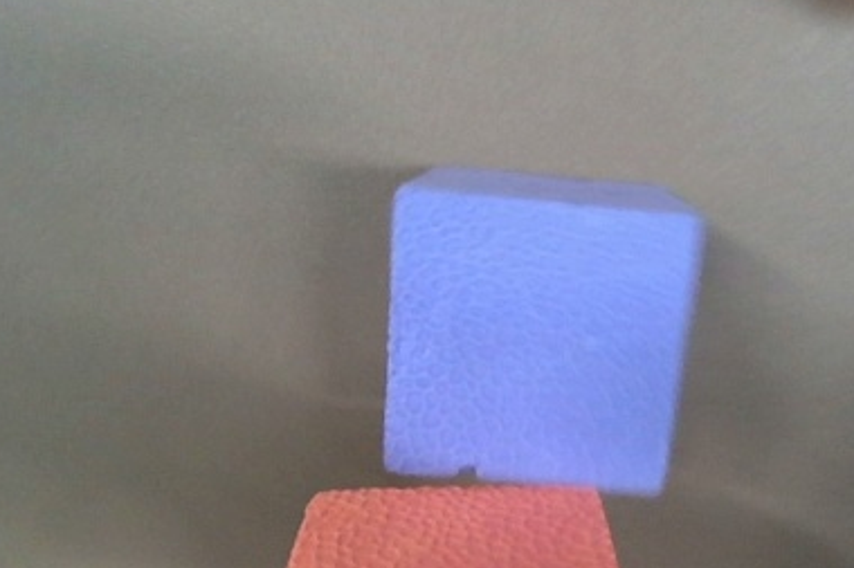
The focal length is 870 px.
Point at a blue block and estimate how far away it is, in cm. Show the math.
Position in the image: (540, 308)
Edge pixels: (391, 318), (687, 342)
Size in the image = √((687 − 391)² + (342 − 318)²) = 297 px
Physical size ≈ 6.0 cm
Distance from the camera = focal length × physical size / size in the image = 870 × 6.0 / 297 = 17.6 cm
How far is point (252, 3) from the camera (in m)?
0.212
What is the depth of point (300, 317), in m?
0.237
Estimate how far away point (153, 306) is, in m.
0.238
